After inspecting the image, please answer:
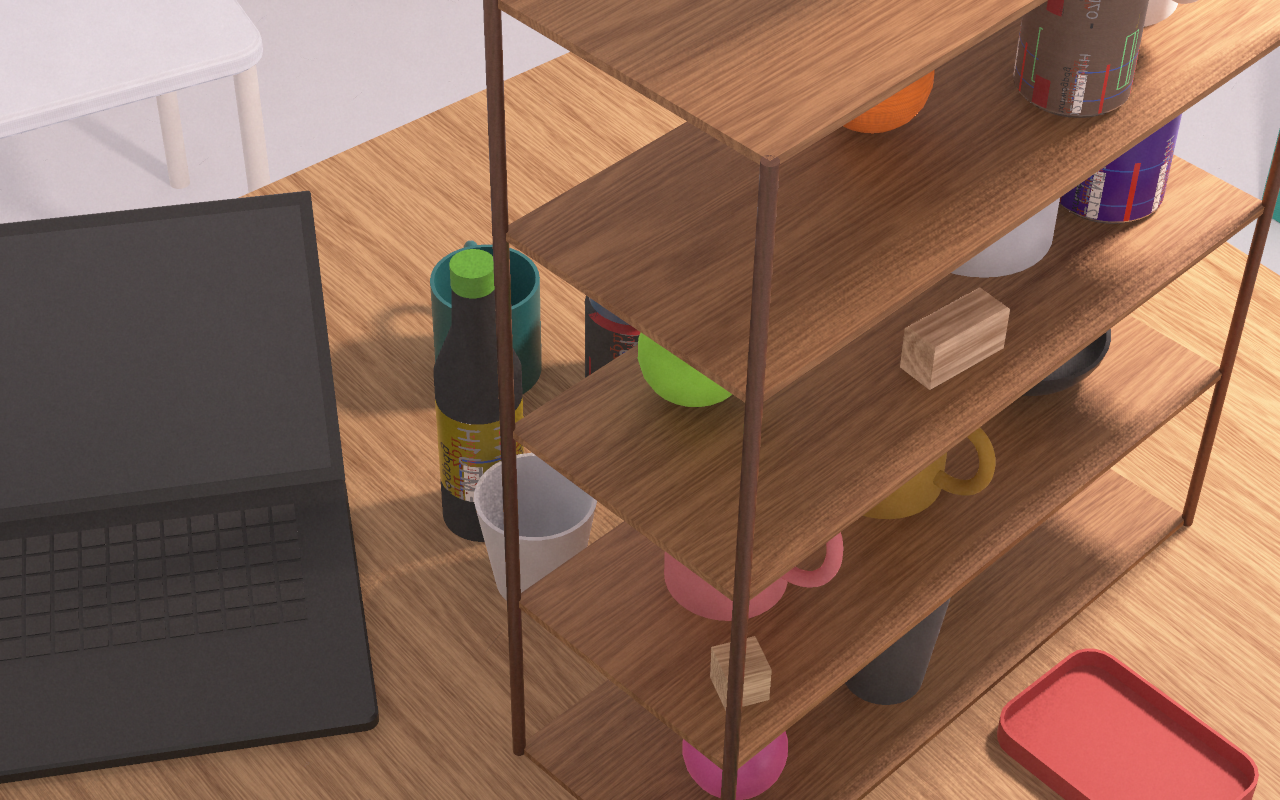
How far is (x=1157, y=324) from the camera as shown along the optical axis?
1.78 meters

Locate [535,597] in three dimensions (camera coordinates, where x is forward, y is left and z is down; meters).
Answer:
(1.359, 0.063, 0.120)

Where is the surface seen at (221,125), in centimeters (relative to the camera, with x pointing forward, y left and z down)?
(325.4, 60.7, -39.8)

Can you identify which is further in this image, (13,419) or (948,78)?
(13,419)

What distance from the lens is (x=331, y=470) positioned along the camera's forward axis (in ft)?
5.32

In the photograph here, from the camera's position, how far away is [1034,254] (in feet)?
4.49

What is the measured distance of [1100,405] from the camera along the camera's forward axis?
149.1 cm

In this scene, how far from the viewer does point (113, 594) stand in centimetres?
153.6

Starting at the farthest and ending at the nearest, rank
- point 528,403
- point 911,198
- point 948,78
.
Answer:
point 528,403, point 948,78, point 911,198

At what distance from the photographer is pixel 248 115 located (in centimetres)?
264.8

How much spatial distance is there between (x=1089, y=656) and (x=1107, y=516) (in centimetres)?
14.3

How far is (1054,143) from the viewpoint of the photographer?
122.7 centimetres

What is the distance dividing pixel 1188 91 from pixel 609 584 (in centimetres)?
44.7

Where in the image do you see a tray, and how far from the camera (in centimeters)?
(1118, 738), 146.9 centimeters

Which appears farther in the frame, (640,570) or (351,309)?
(351,309)

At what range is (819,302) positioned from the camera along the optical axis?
3.692 feet

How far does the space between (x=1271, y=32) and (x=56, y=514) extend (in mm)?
883

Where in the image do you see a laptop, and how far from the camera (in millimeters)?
(172,491), 1603 millimeters

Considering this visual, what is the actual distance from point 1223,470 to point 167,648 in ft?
2.54
